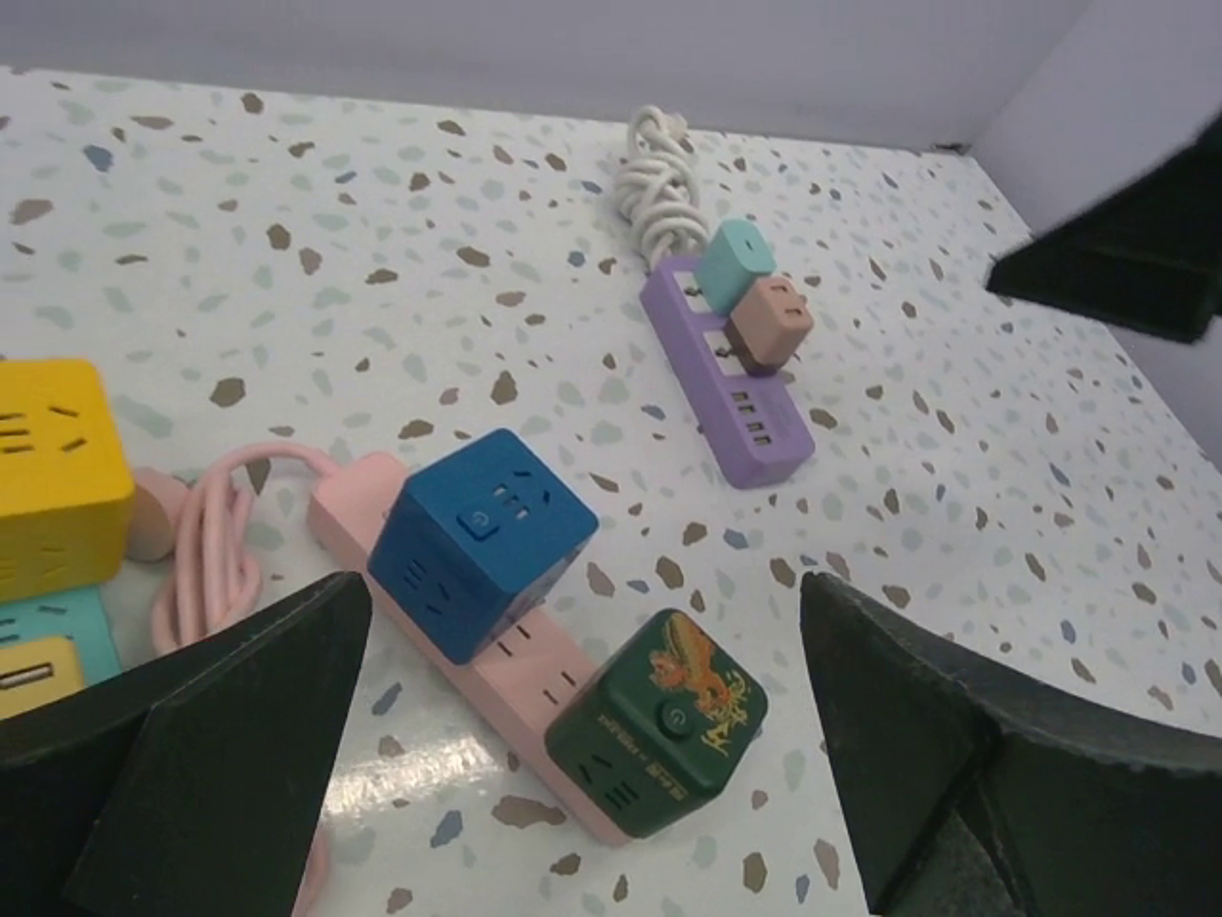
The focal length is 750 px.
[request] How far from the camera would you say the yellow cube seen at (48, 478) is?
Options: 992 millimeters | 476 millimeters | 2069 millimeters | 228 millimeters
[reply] 228 millimeters
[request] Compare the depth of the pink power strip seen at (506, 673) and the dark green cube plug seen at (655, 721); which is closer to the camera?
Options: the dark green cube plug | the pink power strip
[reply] the dark green cube plug
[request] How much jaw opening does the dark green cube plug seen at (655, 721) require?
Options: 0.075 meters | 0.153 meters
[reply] 0.075 meters
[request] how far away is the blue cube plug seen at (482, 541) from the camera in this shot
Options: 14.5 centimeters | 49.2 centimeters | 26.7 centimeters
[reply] 26.7 centimeters
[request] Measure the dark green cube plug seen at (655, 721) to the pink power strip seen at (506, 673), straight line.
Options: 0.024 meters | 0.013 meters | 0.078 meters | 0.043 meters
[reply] 0.078 meters
